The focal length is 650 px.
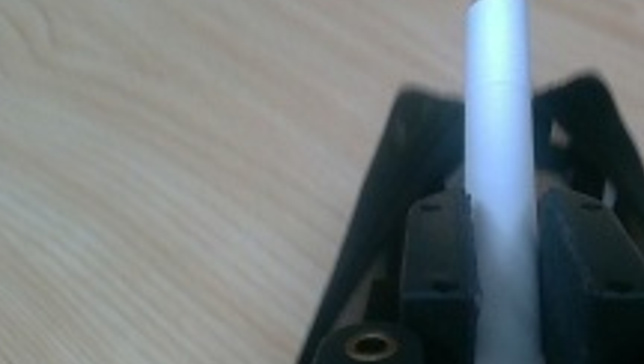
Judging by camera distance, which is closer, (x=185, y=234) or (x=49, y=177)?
(x=185, y=234)

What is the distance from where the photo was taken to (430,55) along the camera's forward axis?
0.28 meters

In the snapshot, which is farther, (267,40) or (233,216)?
(267,40)

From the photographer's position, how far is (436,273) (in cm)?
8.0

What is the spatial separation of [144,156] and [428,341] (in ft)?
0.73

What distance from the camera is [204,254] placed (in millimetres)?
246

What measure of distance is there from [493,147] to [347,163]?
0.14 m

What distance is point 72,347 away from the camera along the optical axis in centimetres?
23.6

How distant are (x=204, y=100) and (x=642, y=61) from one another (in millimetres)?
186

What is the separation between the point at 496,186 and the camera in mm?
112

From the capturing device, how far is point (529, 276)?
0.10 m

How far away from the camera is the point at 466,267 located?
8.1cm

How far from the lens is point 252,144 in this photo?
10.70 inches

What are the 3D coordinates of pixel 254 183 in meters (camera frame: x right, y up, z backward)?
(-0.024, -0.001, -0.260)

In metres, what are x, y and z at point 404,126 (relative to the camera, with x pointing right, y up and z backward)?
(0.023, 0.015, -0.178)

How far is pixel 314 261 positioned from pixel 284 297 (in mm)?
16
